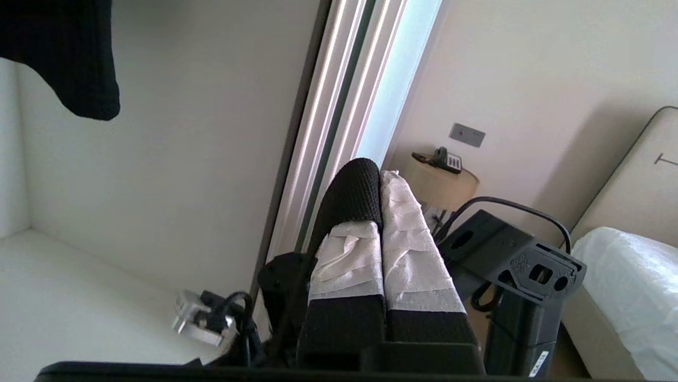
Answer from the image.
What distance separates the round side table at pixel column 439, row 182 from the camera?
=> 1.85 m
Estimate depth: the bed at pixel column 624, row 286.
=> 1.55 m
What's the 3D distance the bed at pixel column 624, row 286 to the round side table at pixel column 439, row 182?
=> 0.95 m
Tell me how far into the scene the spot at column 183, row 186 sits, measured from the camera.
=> 0.54 m
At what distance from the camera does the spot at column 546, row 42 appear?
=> 1.84 m
